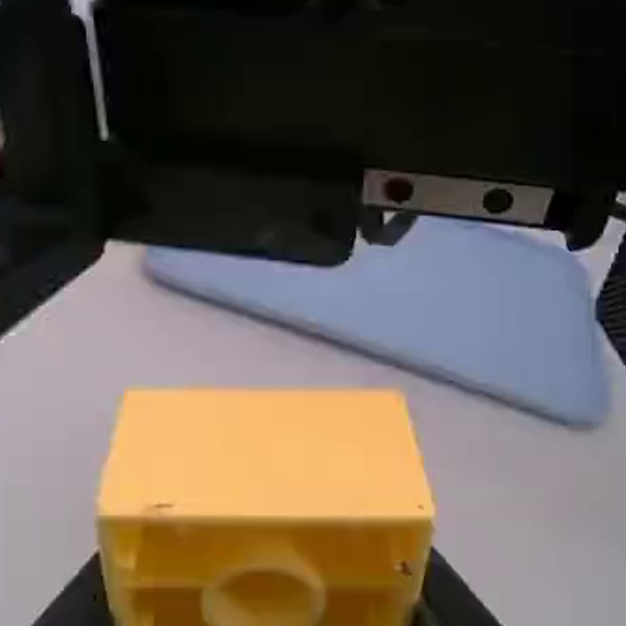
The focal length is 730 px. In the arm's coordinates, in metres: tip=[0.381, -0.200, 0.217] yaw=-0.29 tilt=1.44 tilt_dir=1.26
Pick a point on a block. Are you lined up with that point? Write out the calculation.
Block: pixel (267, 551)
Spot straight below the gripper: (263, 578)
Gap right in the picture ≈ -0.002 m
Gap up in the picture ≈ -0.013 m (as if seen from straight overhead; perspective puts the point's pixel above the landing spot)
Picture right, in the arm's axes = (cos(yaw), sin(yaw)) = (cos(-0.29), sin(-0.29)) = (0.958, -0.286)
Picture up, in the arm's axes = (-sin(yaw), cos(yaw)) = (0.286, 0.958)
Move = gap right × picture right + gap up × picture up = -0.002 × (0.958, -0.286) + (-0.013) × (0.286, 0.958) = (-0.006, -0.012) m
New position = tip + move = (0.381, -0.200) + (-0.006, -0.012) = (0.375, -0.212) m
Distance to move = √((-0.006)² + (-0.012)²) = 0.013 m
Lined up (within 0.02 m)? 0.013 < 0.02, so yes
